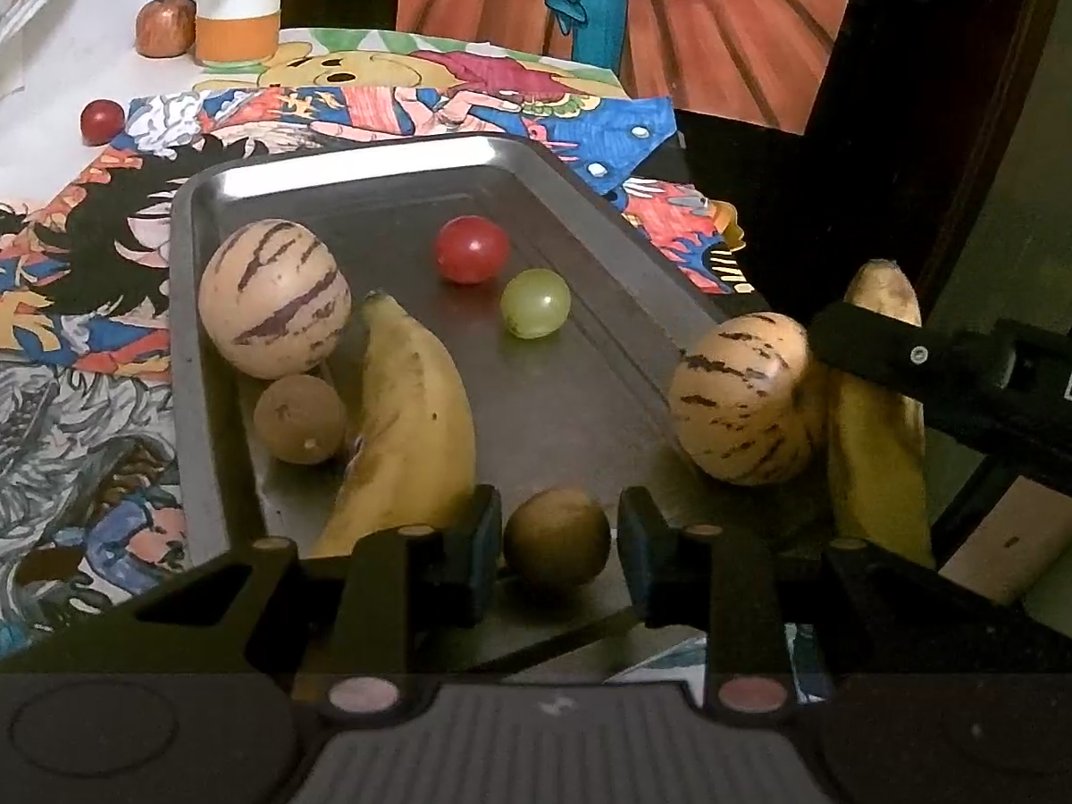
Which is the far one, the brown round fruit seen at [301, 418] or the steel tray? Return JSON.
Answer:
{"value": "steel tray"}
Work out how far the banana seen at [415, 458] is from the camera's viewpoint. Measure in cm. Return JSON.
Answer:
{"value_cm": 15.9}
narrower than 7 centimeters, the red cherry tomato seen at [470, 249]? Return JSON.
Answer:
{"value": true}
